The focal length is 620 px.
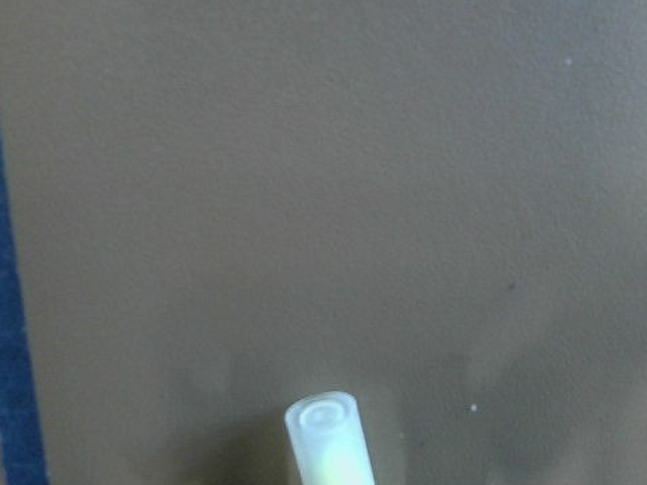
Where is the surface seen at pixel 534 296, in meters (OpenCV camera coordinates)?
(0.046, 0.012, 0.138)

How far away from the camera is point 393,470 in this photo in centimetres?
14.8

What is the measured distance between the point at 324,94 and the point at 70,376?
0.269 ft

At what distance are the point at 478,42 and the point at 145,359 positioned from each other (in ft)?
0.31

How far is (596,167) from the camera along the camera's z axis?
0.427 ft

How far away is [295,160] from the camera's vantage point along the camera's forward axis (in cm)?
12.5

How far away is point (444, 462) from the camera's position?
148 millimetres

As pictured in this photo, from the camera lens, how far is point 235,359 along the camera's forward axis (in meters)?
0.14

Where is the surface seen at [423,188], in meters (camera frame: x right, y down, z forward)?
(0.021, -0.011, 0.129)

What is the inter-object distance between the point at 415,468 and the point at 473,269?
0.165 ft

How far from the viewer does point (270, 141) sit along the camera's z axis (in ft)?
0.41

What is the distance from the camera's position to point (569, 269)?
13.7cm

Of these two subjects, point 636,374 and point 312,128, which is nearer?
point 312,128

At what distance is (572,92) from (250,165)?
0.216 feet

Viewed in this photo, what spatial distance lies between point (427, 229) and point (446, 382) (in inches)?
1.44

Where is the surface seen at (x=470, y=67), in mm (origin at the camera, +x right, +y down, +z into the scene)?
(29, -34, 122)

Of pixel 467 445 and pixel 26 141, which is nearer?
pixel 26 141

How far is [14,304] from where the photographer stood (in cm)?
12.9

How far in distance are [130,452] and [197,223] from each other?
0.06m

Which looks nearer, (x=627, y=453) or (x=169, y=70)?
(x=169, y=70)

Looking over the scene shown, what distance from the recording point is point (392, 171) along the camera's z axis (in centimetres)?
12.7
